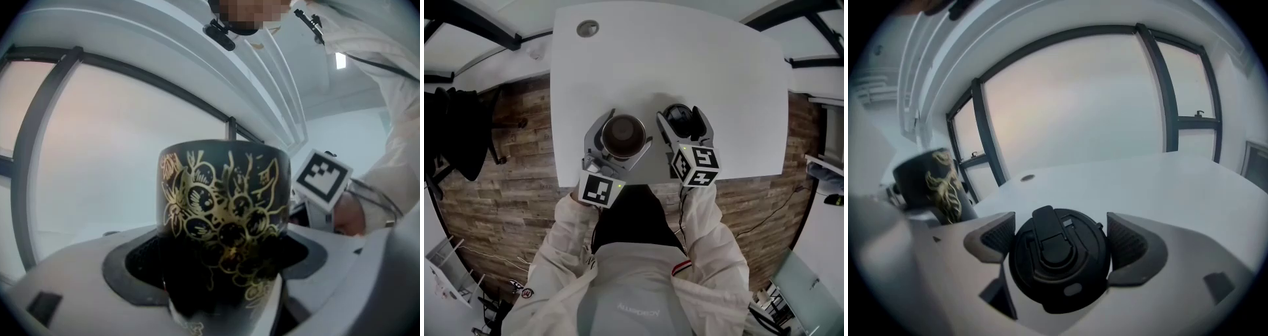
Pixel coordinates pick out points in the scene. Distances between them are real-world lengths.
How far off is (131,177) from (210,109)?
117.9cm

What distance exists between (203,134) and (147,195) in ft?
2.867

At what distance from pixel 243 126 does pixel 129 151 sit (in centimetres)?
175.7

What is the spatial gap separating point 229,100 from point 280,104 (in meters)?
0.967

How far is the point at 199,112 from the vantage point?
128.9 centimetres

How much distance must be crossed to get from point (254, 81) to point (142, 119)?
134.4 cm

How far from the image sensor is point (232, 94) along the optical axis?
1126 mm

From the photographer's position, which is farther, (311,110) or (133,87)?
(311,110)

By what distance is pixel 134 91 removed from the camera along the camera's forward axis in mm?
763

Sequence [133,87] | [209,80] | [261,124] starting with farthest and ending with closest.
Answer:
1. [261,124]
2. [209,80]
3. [133,87]

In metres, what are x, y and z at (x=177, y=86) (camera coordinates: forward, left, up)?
(1.006, 0.349, 0.856)

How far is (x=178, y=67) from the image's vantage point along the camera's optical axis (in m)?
0.782

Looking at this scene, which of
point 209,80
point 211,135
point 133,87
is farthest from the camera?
point 211,135

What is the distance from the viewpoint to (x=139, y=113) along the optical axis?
79.8 centimetres

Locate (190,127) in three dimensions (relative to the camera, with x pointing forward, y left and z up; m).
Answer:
(1.157, 0.213, 0.432)

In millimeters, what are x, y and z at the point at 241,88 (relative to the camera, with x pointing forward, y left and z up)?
(1267, -404, 1066)

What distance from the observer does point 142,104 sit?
81.7 centimetres

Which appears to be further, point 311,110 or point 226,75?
point 311,110

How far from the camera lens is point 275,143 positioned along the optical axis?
7.043 feet

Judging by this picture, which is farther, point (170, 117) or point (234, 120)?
point (234, 120)

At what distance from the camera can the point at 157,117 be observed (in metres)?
0.907

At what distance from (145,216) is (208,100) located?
1.370 metres

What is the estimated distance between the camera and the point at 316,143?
1992 millimetres
